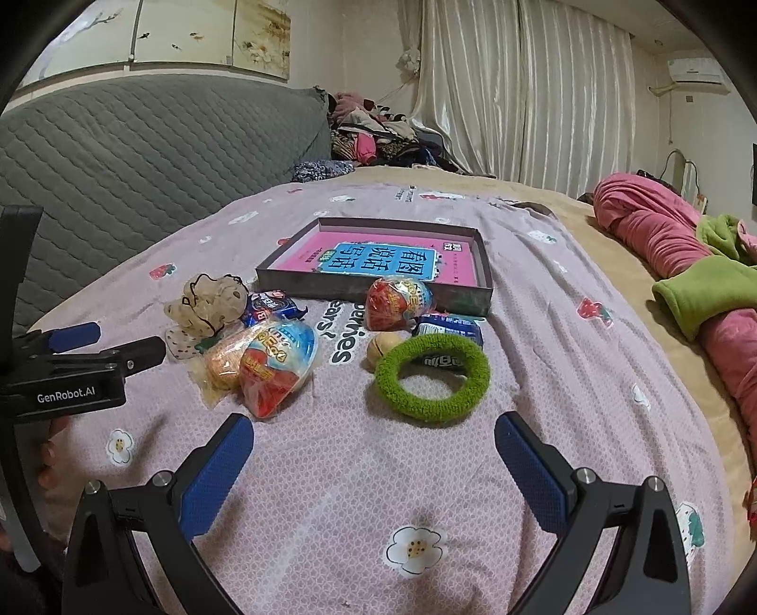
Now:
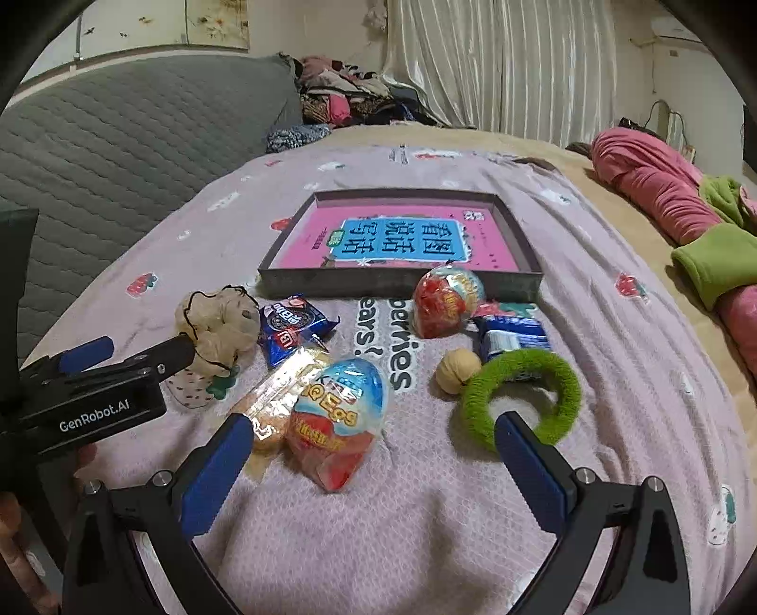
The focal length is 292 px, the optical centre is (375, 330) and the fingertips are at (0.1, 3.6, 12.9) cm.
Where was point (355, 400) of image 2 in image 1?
[288, 344]
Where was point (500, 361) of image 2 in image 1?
[415, 339]
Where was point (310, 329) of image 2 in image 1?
[282, 312]
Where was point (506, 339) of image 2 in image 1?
[434, 330]
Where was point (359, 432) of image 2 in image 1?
[286, 369]
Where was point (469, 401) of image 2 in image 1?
[380, 364]
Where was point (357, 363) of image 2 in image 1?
[298, 323]
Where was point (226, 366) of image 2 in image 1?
[212, 326]
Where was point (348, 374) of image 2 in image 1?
[288, 327]
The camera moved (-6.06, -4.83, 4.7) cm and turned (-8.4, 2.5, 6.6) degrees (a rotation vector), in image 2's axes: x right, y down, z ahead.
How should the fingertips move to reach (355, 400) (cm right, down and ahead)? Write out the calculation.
Same point in image 1: (288, 344)
Lens distortion: small
Corrected for the turn = (288, 344) rotated by (8.4, -2.5, -6.6) degrees = (274, 312)
Parallax in y = 312 − 400 = -88 px
Pixels from centre = 312 − 330 = -18 px
Depth = (focal length × move down − pixels from centre × move ahead) ÷ parallax = (292 × (-4.83) − (-18) × 4.7) ÷ (-88) = (-1410.36 − (-84.6)) ÷ (-88) = -1325.76 ÷ (-88) = 15.1 cm
Right of the camera = (x − centre x) × depth ÷ focal length = (355 − 375) × 15.1 ÷ 292 = -1.0 cm
Down from the camera = (y − centre y) × depth ÷ focal length = (400 − 330) × 15.1 ÷ 292 = 3.6 cm
Offset = (right, down, depth) − fingertips = (-1.0, 3.6, 15.1) − (0.1, 3.6, 12.9) = (-1.1, 0.0, 2.2) cm
Between the fingers? no
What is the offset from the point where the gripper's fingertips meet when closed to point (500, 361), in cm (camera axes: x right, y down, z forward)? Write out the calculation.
Same point in image 1: (415, 339)
Lens distortion: too large to triangulate
Depth ≈ 17.3 cm
Right of the camera ≈ 8.0 cm
Down from the camera ≈ 1.9 cm
Offset = (right, down, depth) − fingertips = (8.0, 1.9, 17.3) − (0.1, 3.6, 12.9) = (7.9, -1.7, 4.4) cm
Between the fingers? no
